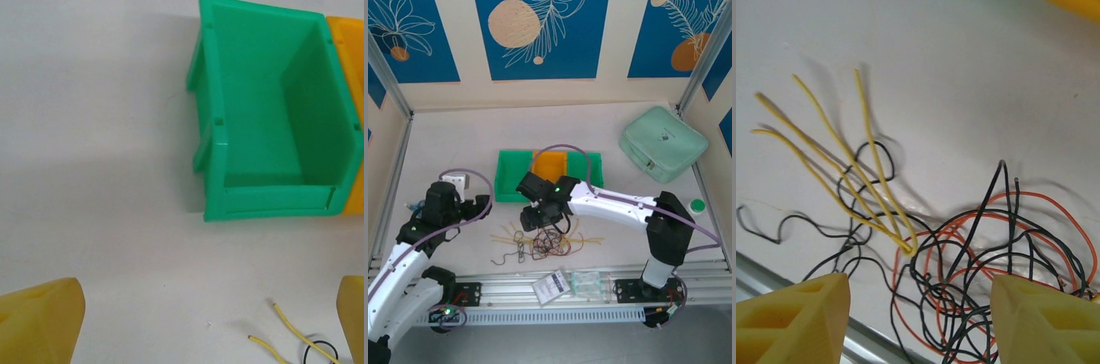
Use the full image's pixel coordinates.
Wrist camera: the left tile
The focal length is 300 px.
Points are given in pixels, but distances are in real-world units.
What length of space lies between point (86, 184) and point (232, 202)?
0.120 m

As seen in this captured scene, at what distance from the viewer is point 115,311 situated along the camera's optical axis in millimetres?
220

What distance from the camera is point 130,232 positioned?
0.793ft

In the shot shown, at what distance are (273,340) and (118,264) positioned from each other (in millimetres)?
135

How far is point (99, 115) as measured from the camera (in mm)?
276

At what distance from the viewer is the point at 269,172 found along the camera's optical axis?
279 millimetres

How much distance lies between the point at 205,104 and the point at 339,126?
0.113m

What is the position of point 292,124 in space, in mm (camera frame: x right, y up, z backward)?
(115, 60, -299)

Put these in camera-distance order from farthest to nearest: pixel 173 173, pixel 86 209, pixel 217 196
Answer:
pixel 173 173
pixel 86 209
pixel 217 196

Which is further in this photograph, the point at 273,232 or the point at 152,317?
the point at 273,232

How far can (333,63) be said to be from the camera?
242 mm

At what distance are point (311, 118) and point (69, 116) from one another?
0.719 ft

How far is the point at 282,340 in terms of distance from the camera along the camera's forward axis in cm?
22.9

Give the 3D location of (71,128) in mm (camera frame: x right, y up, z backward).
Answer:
(-96, 46, -266)

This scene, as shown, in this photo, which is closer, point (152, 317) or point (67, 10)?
point (152, 317)

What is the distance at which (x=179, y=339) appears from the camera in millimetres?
219

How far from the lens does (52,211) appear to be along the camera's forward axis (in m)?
0.238
